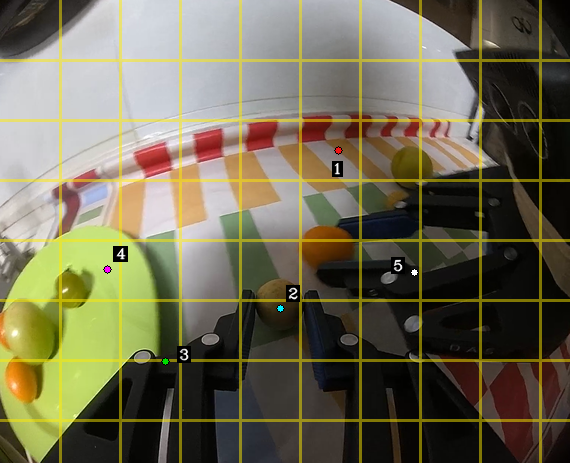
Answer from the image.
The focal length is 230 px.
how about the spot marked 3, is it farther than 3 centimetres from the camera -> Yes.
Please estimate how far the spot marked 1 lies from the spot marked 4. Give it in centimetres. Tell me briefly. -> 28.5 centimetres or so.
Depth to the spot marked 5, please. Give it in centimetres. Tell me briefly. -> About 9.2 centimetres.
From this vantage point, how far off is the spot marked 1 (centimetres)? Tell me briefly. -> Its depth is about 28.1 centimetres.
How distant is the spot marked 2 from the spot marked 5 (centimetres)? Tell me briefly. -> Estimated: 6.8 centimetres.
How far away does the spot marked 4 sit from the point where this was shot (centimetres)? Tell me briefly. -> 13.4 centimetres or so.
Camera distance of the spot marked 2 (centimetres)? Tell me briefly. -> I'd say 11.2 centimetres.
